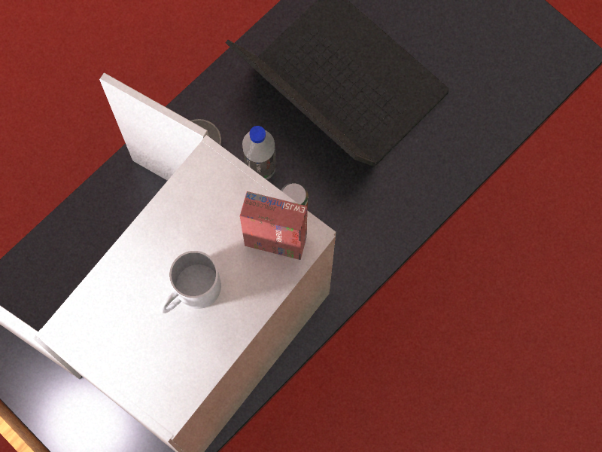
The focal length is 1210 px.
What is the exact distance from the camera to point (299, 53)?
2.488m

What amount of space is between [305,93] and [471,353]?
1.110 meters

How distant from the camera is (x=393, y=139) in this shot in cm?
243.8

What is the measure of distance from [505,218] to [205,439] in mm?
1458

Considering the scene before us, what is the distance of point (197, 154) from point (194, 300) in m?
0.266

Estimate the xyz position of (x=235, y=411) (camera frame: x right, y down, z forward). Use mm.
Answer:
(-124, 352, 2300)

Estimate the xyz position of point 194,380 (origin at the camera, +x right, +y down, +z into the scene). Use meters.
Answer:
(-0.166, 0.242, 1.890)

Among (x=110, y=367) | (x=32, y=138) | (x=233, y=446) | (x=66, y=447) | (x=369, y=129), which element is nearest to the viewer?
(x=110, y=367)

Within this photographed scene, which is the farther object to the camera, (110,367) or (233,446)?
(233,446)

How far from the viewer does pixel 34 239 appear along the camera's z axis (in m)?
2.392

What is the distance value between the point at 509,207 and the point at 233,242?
62.70 inches

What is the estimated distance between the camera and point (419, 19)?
2.523 m

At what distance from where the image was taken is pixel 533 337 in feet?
10.775

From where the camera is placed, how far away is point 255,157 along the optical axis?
2.295 m

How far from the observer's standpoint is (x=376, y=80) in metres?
2.473

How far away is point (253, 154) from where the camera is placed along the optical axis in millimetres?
2288

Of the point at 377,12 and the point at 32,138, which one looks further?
the point at 32,138
